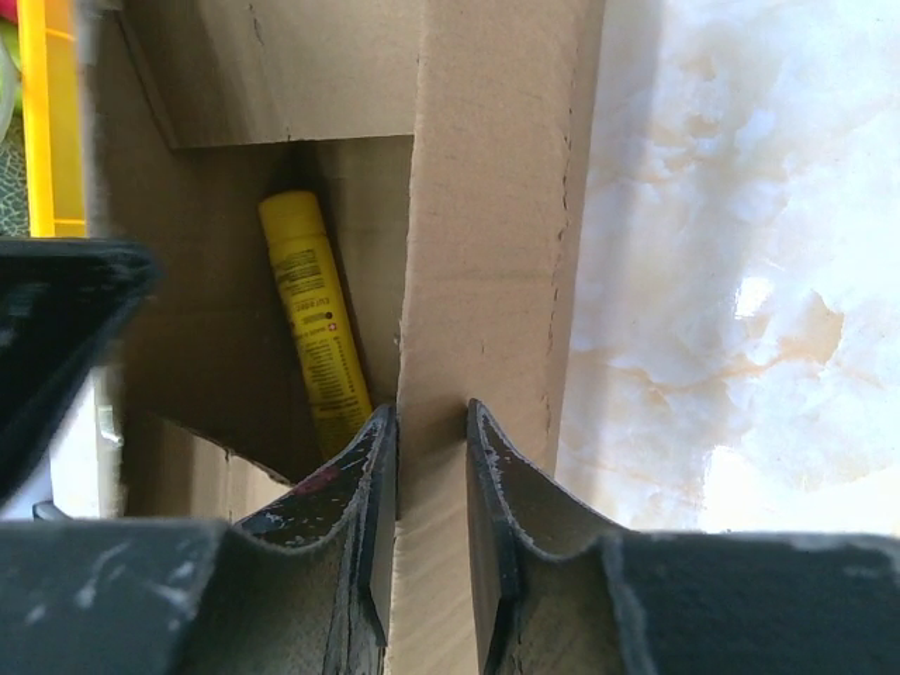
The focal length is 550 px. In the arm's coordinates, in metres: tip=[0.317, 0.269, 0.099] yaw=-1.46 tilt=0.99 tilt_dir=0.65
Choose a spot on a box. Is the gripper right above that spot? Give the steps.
Box: pixel (436, 116)
Where the gripper would land: (527, 393)
Error right in the image: about 0.017 m (measured parallel to the ground, though from here the point appears left of the landing spot)
Error up in the image: about 0.070 m
Image right, in the arm's axes = (cos(yaw), sin(yaw)) = (cos(-1.46), sin(-1.46)) = (0.111, -0.994)
Image up, in the arm's axes = (-sin(yaw), cos(yaw)) = (0.994, 0.111)
Move = error right * image right + error up * image up = 0.017 * (0.111, -0.994) + 0.070 * (0.994, 0.111) = (0.071, -0.009) m
New position = tip + move = (0.317, 0.269) + (0.071, -0.009) = (0.388, 0.260) m
Distance to move = sqrt(0.071^2 + (-0.009)^2) = 0.072 m
Lined up (within 0.02 m)? 0.072 >= 0.02, so no
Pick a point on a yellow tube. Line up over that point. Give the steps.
Yellow tube: pixel (301, 256)
Where the gripper would land: (527, 393)
Error right in the image: about -0.097 m
Error up in the image: about 0.049 m
Image right, in the arm's axes = (cos(yaw), sin(yaw)) = (cos(-1.46), sin(-1.46)) = (0.111, -0.994)
Image up, in the arm's axes = (-sin(yaw), cos(yaw)) = (0.994, 0.111)
Move = error right * image right + error up * image up = -0.097 * (0.111, -0.994) + 0.049 * (0.994, 0.111) = (0.038, 0.102) m
New position = tip + move = (0.317, 0.269) + (0.038, 0.102) = (0.355, 0.371) m
Distance to move = sqrt(0.038^2 + 0.102^2) = 0.109 m
Already lined up (within 0.02 m)? 0.109 >= 0.02, so no
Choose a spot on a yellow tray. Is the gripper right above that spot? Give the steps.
Yellow tray: pixel (54, 52)
Where the gripper would land: (527, 393)
Error right in the image: about -0.348 m
Error up in the image: about 0.195 m
Image right, in the arm's axes = (cos(yaw), sin(yaw)) = (cos(-1.46), sin(-1.46)) = (0.111, -0.994)
Image up, in the arm's axes = (-sin(yaw), cos(yaw)) = (0.994, 0.111)
Move = error right * image right + error up * image up = -0.348 * (0.111, -0.994) + 0.195 * (0.994, 0.111) = (0.155, 0.368) m
New position = tip + move = (0.317, 0.269) + (0.155, 0.368) = (0.472, 0.637) m
Distance to move = sqrt(0.155^2 + 0.368^2) = 0.399 m
Lined up (within 0.02 m)? 0.399 >= 0.02, so no
